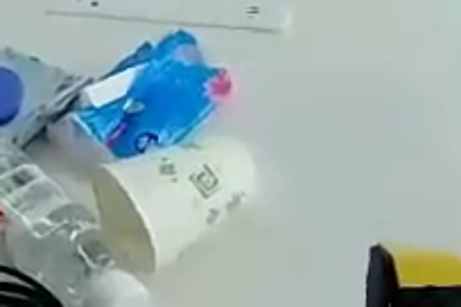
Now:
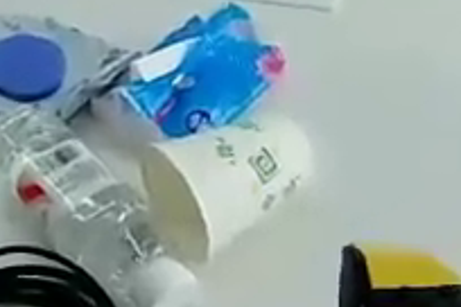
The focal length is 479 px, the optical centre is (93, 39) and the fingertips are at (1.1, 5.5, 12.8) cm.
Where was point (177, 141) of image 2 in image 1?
[125, 161]
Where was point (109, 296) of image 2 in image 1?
out of view
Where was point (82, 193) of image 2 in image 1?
[39, 212]
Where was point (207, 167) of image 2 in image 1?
[151, 185]
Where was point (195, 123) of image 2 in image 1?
[143, 144]
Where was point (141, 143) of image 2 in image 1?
[92, 165]
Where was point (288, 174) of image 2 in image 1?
[230, 191]
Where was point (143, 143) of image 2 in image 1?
[94, 164]
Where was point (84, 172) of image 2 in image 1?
[40, 193]
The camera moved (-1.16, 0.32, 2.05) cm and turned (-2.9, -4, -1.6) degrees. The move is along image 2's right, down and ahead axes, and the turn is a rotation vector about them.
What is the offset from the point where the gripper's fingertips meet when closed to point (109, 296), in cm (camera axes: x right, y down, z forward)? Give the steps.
Match in image 1: out of view, so can't triangulate
Depth: about 24.0 cm
Right of the camera: about 0.9 cm
Down from the camera: about 14.4 cm
Offset = (right, down, depth) - fingertips = (0.9, 14.4, 24.0) - (1.1, 5.5, 12.8) = (-0.2, 8.9, 11.2) cm
If I closed now, would that point be between the fingertips? no
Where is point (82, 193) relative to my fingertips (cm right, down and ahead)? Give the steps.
Match in image 1: (39, 212)
Lens distortion: too large to triangulate
Depth: about 25.8 cm
Right of the camera: about -0.6 cm
Down from the camera: about 8.6 cm
Offset = (right, down, depth) - fingertips = (-0.6, 8.6, 25.8) - (1.1, 5.5, 12.8) = (-1.7, 3.1, 13.0) cm
If I closed now, would that point be between the fingertips? no
